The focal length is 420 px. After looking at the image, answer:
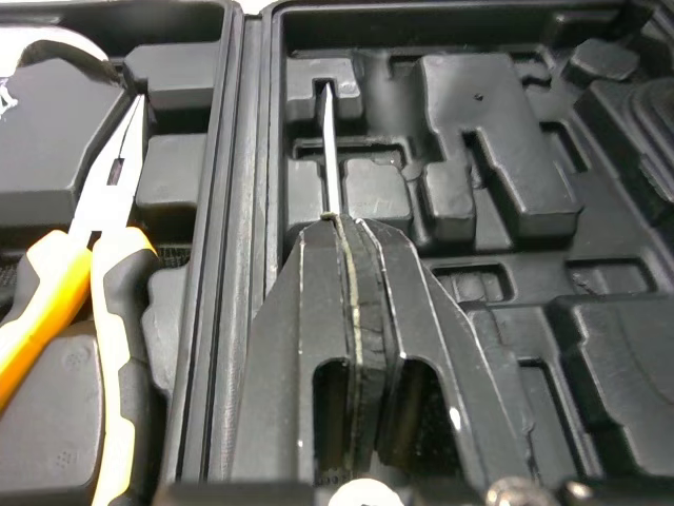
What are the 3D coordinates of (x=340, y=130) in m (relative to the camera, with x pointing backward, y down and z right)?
(-0.166, -0.049, 0.001)

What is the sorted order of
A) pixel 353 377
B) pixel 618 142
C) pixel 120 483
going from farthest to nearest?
pixel 618 142 → pixel 120 483 → pixel 353 377

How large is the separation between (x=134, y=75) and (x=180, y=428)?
5.54 inches

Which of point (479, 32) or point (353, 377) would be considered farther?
point (479, 32)

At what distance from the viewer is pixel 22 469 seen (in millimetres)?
95

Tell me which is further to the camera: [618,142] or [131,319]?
[618,142]

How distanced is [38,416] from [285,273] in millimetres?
81

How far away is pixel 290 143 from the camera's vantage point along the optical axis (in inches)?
6.13

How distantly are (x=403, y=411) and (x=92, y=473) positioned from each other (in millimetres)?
76

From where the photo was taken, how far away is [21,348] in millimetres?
105

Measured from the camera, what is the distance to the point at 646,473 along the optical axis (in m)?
0.092

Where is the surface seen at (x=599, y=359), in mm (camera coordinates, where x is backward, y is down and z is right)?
(-107, 28, 69)

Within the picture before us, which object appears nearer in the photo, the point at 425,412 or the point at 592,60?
the point at 425,412

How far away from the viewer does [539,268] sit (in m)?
0.134

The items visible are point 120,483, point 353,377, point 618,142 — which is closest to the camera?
point 353,377

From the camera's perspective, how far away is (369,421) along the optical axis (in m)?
0.061

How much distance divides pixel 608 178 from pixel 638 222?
0.022 metres

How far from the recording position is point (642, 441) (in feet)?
0.317

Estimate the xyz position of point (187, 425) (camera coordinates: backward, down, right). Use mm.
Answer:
(-92, 39, -34)

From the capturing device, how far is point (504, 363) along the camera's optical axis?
0.105 meters

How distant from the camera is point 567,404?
10.8cm

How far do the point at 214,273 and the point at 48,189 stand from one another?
0.222 ft

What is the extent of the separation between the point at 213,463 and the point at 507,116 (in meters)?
0.149
